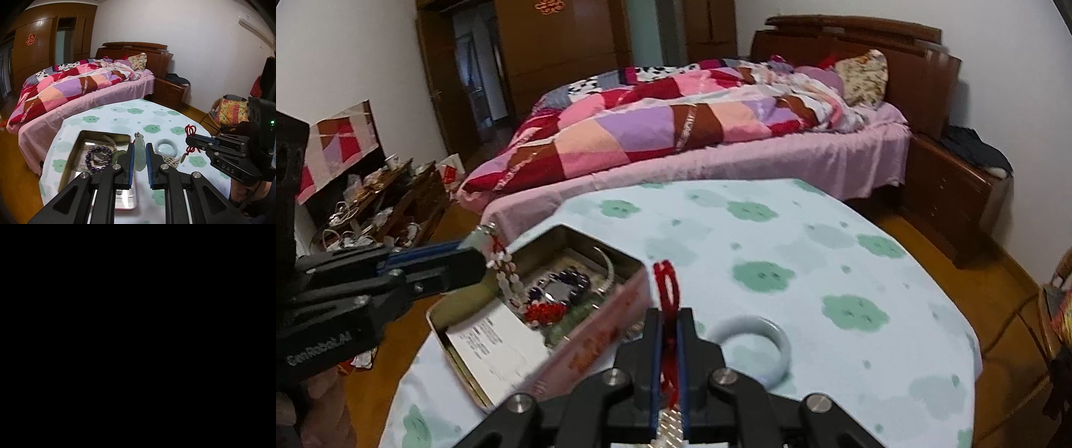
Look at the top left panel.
Q: I'd like the distance from the camera to the pale green jade pendant located at (140, 158).
A: That's 11.6cm.
Q: Say the depth of the open tin located at (76, 155).
A: 23.6cm, roughly.
Q: From this vantage point, how far off is the table located at (121, 117)?
A: About 41.5cm.
Q: Find the real distance, not the image one, between the bed located at (69, 89) and the table located at (121, 117).
A: Just about 64.2cm.
Q: Give me the range from the camera to the nightstand located at (170, 93).
A: The depth is 159.3cm.
Q: Tell me the distance from the viewpoint to the cushioned chair located at (229, 110).
A: Looks like 84.9cm.
Q: Is the spot at (112, 149) more in the foreground than the bed located at (69, 89)? True or false?
A: true
